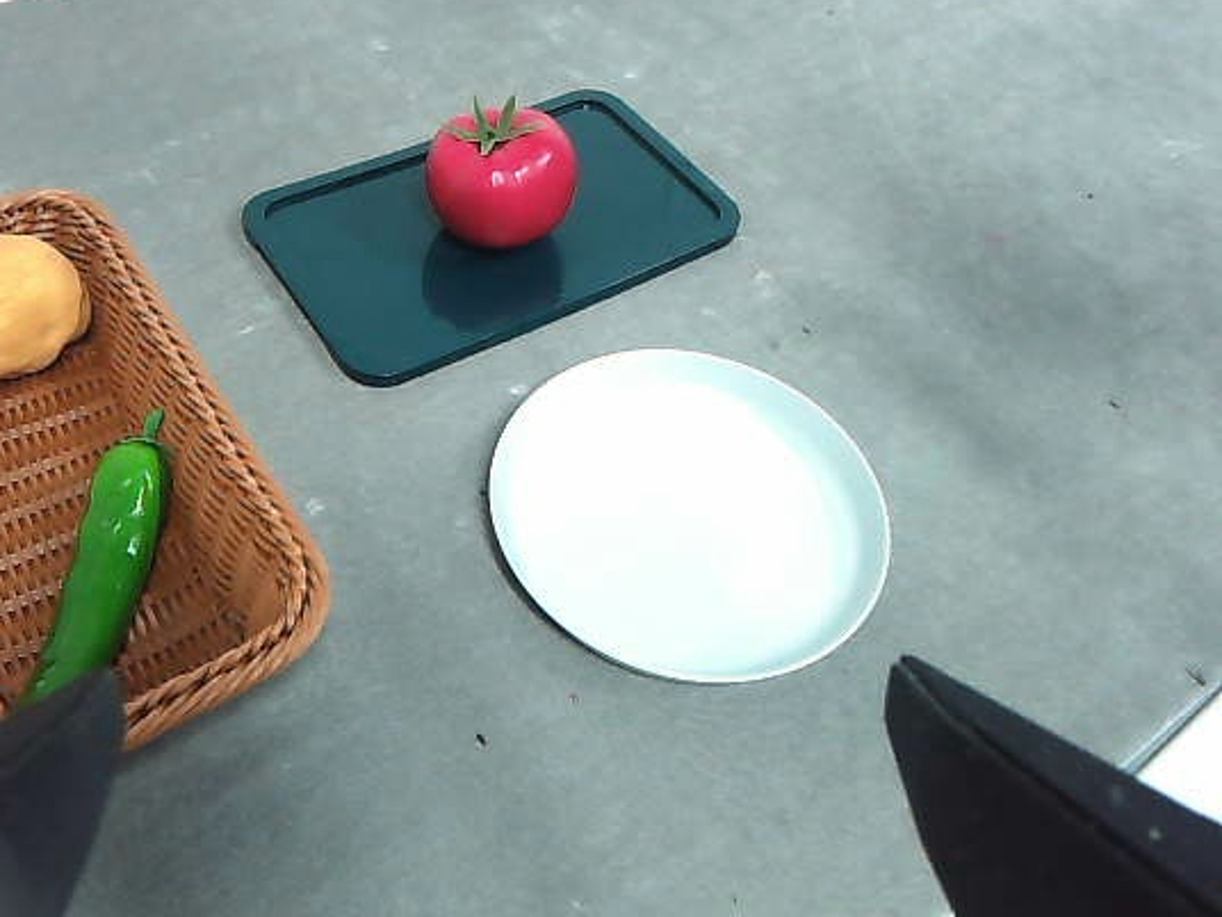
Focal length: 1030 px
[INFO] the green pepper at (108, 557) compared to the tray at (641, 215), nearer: the green pepper
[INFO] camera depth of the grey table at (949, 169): 68.0 centimeters
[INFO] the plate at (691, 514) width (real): 18.8 centimeters
